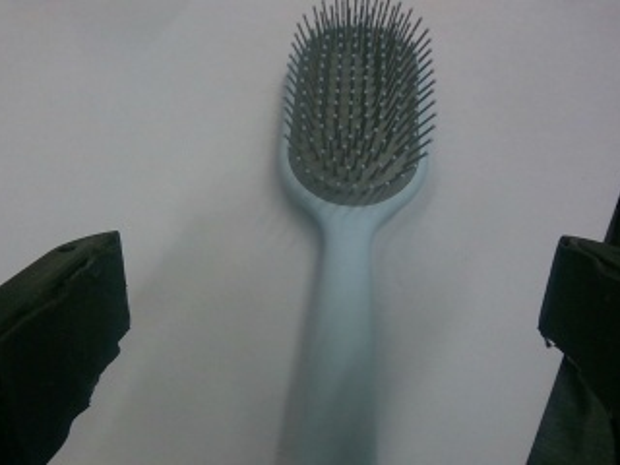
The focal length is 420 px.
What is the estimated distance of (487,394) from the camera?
18.1 cm

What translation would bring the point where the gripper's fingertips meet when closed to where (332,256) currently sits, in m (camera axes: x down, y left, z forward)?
(0.003, -0.004, 0.072)

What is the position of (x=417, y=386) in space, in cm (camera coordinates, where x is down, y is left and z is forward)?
(6.7, -4.6, 18.3)

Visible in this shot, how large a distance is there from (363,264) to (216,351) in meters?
0.08

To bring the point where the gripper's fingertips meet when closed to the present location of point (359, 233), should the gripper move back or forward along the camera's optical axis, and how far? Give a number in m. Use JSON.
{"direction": "forward", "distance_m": 0.074}

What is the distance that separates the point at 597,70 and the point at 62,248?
0.908ft

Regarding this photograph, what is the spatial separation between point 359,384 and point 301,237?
74 millimetres

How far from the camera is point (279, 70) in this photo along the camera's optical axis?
244 millimetres

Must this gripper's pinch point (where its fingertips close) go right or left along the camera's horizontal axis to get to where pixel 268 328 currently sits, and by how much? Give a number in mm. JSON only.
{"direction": "left", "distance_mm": 25}

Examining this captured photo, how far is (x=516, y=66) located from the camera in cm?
24.0

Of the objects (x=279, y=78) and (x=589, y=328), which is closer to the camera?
(x=589, y=328)

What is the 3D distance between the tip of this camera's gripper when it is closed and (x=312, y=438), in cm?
9.1

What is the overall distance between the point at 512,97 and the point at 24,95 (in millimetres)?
281

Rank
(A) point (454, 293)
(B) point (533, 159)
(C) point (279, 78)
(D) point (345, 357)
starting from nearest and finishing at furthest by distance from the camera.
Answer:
1. (D) point (345, 357)
2. (A) point (454, 293)
3. (B) point (533, 159)
4. (C) point (279, 78)

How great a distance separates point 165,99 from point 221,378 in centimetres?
15.7

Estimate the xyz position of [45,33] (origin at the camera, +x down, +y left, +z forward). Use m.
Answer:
(-0.126, 0.168, 0.259)

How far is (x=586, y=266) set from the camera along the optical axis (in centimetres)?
8.0

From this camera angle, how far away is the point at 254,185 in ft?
0.72

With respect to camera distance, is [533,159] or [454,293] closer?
[454,293]

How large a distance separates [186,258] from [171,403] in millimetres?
67

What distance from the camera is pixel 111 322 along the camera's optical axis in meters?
0.08

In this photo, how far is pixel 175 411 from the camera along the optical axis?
18.1 cm

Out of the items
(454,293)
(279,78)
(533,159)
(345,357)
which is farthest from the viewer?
(279,78)

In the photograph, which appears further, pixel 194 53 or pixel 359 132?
pixel 194 53

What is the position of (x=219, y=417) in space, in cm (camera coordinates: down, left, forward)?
(8.0, 3.9, 18.0)

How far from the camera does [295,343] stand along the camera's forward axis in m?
0.19

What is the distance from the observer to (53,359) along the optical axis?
0.215 ft
